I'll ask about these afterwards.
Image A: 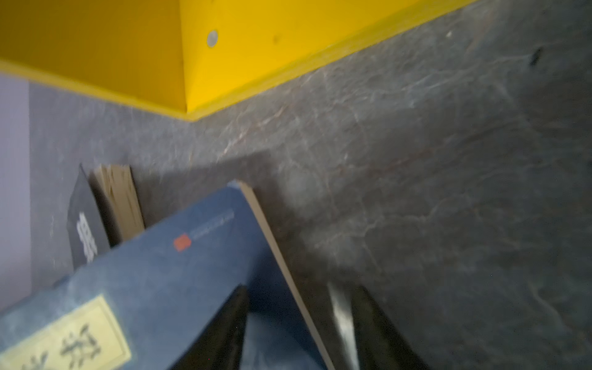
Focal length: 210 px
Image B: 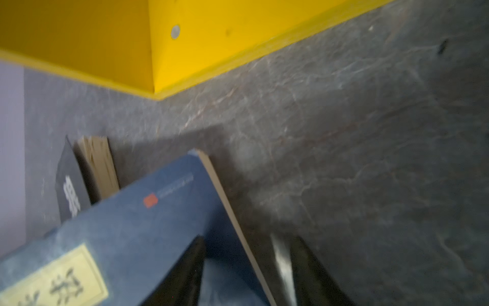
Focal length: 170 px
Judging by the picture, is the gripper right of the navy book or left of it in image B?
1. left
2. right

2. right

